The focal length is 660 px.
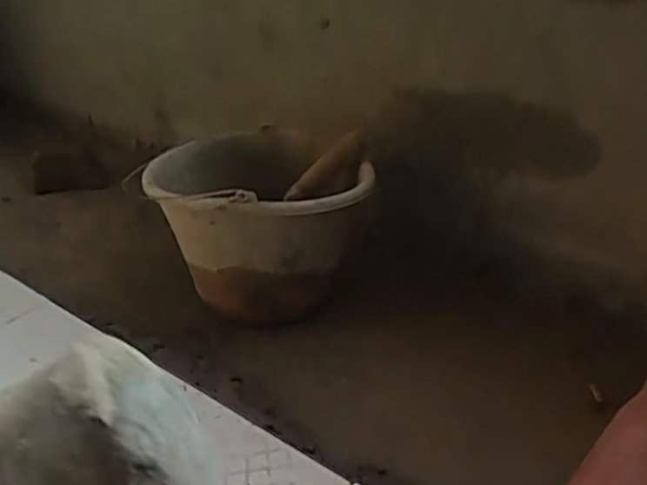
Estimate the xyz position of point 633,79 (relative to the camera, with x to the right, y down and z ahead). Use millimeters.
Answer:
(341, -180, 728)

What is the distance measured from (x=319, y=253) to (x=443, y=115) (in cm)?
25.1

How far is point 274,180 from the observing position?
1.019 m

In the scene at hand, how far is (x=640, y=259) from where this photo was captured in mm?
861

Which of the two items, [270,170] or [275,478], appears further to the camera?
[270,170]

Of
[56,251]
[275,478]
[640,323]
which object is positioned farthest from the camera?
[56,251]

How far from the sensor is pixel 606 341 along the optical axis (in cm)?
86.7

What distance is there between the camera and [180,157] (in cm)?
90.2

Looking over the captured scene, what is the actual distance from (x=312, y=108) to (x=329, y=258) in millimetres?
228

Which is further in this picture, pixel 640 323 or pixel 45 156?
pixel 45 156

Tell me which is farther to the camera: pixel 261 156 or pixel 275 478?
pixel 261 156

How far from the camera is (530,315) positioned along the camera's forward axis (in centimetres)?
90.8

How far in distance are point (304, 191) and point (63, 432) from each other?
2.456 feet

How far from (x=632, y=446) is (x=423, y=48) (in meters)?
0.794

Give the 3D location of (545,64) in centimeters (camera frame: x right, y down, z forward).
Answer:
(25.1, -20.1, 74.7)

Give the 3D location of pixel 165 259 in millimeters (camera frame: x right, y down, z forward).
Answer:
(-253, 27, 1061)

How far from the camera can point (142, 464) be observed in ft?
0.486

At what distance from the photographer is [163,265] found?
3.471ft

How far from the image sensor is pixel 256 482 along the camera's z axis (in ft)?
2.070

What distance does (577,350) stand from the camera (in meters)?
0.877

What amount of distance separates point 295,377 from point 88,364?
2.189 ft

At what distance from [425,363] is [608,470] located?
55.9 cm

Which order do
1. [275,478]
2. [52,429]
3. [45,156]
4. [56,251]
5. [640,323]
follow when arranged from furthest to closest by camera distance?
[45,156], [56,251], [640,323], [275,478], [52,429]
